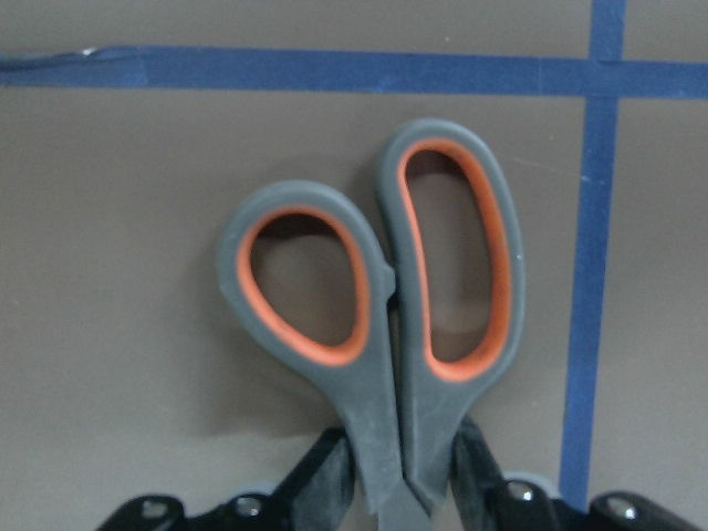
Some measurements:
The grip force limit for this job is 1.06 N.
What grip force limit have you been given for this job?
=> 1.06 N
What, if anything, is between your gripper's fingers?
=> A pair of scissors is between my gripper's fingers.
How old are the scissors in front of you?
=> I can't tell how old the scissors are from a photo.
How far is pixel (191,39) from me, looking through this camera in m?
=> 0.127
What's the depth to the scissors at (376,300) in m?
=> 0.133
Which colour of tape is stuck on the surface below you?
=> Blue tape is stuck on the grey-brown surface.
